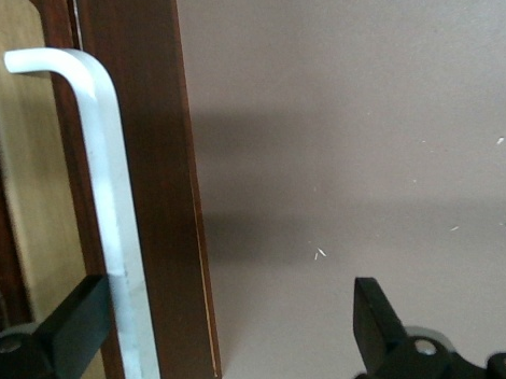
TCP lateral offset to the white handle @ 89,81: Left: 4.2 centimeters
Up/down (gripper camera) from the gripper axis to the white handle @ 89,81: Up
distance from camera to the white handle @ 89,81: 12.9 centimeters
